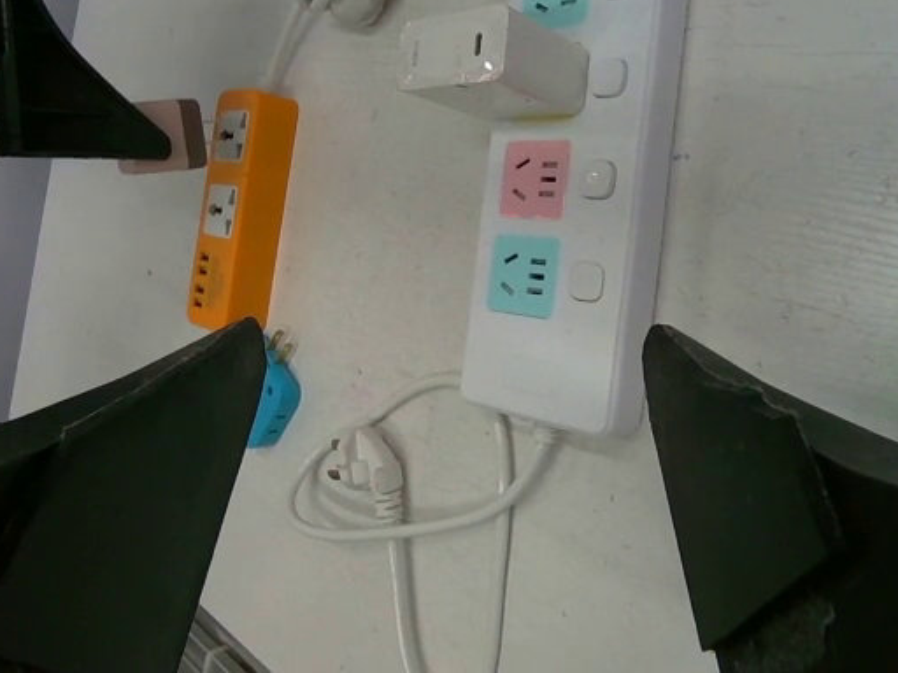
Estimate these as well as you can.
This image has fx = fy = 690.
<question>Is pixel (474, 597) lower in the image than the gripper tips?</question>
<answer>yes</answer>
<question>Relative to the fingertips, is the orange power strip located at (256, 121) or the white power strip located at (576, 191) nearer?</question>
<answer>the white power strip</answer>
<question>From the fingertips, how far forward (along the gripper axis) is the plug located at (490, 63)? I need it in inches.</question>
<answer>around 5.1 in</answer>
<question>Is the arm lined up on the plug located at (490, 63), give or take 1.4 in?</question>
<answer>yes</answer>
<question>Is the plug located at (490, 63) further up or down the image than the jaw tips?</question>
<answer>up</answer>
